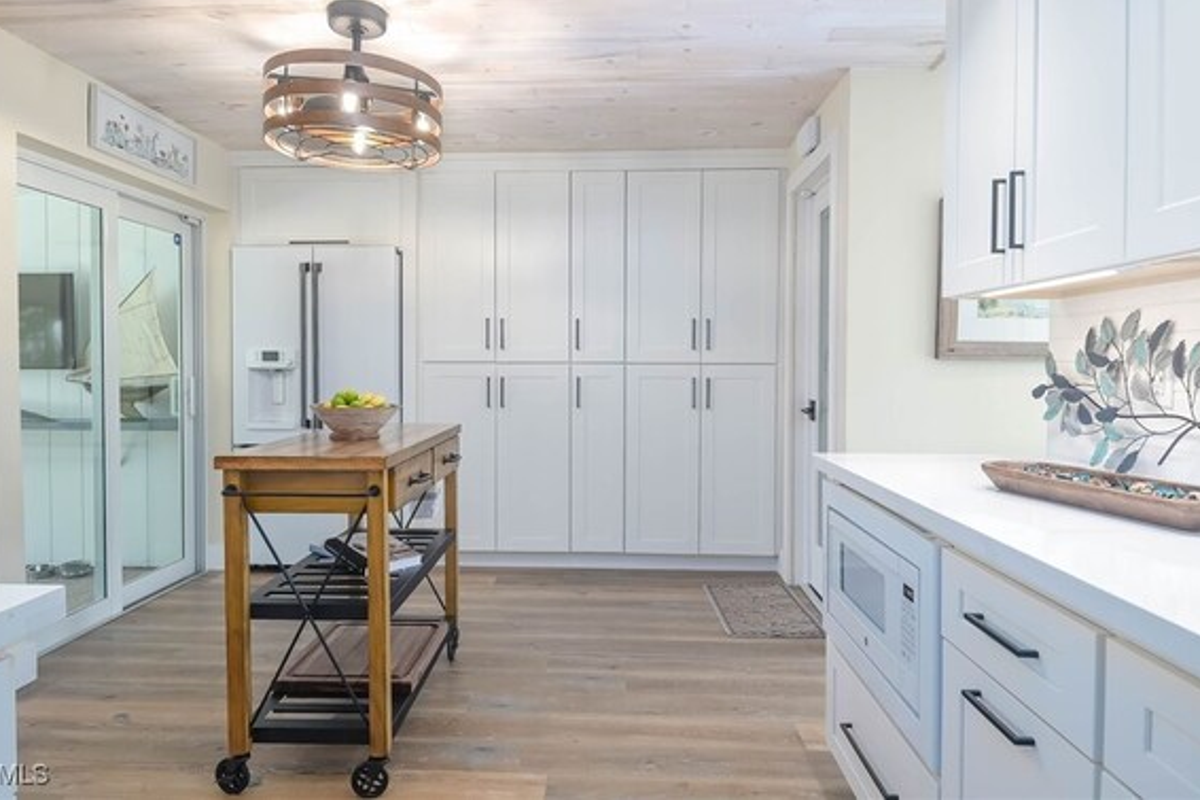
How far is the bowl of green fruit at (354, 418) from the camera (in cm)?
236.1
